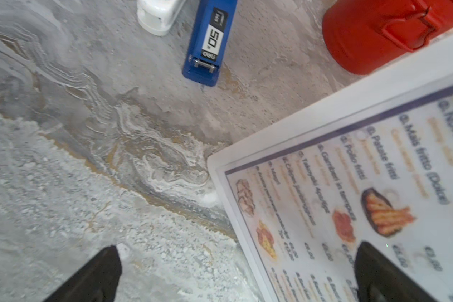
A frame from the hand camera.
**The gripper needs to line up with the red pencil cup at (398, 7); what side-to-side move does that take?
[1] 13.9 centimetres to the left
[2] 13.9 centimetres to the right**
2

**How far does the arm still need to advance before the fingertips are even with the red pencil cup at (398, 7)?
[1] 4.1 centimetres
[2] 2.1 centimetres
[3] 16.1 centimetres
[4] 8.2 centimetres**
3

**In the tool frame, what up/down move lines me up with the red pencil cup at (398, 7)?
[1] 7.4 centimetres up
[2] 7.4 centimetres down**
1

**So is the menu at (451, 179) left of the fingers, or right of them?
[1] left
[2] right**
2

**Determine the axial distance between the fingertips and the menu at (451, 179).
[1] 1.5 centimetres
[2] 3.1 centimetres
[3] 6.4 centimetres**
1

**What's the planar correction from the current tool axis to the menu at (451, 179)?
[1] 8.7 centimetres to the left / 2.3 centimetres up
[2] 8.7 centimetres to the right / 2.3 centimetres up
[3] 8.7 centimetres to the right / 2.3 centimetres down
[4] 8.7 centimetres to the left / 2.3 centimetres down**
2

